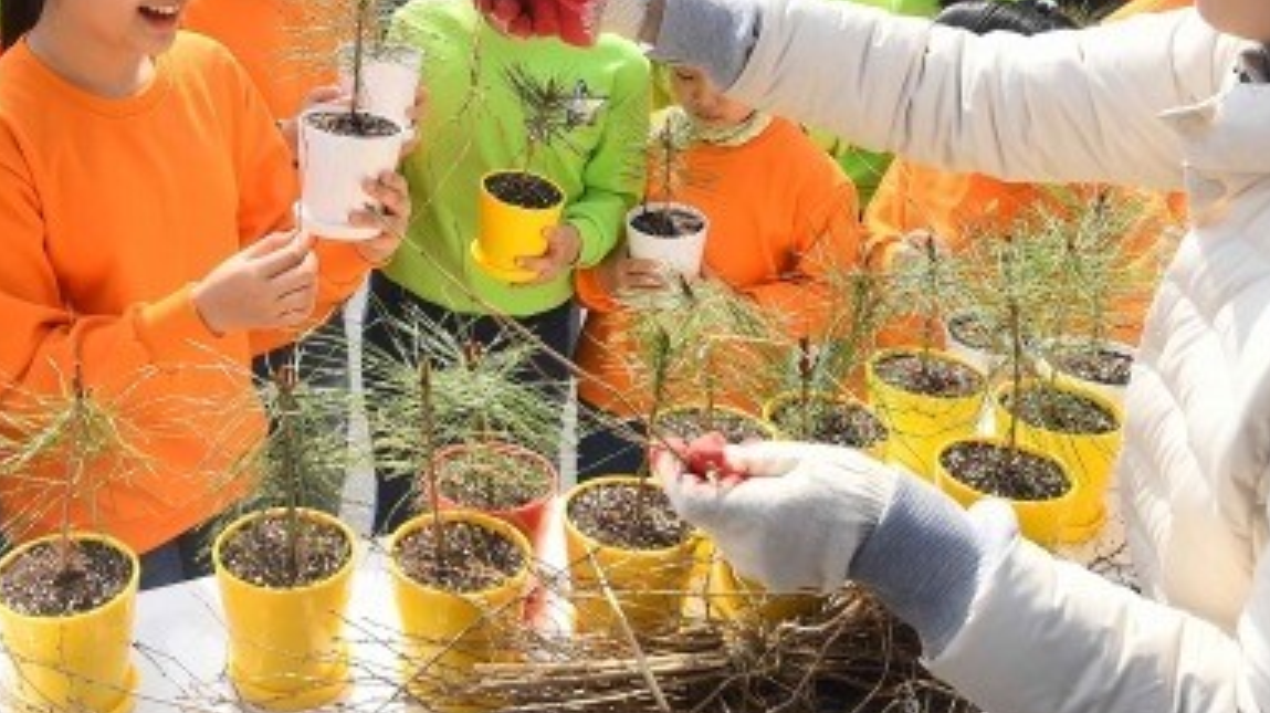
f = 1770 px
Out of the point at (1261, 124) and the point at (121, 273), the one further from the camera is the point at (121, 273).
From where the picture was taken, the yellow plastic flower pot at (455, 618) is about one hundred fourteen centimetres away.
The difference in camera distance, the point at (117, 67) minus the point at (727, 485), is fifty-nine centimetres.
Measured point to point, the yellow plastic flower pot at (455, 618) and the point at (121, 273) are fifty-three centimetres apart.
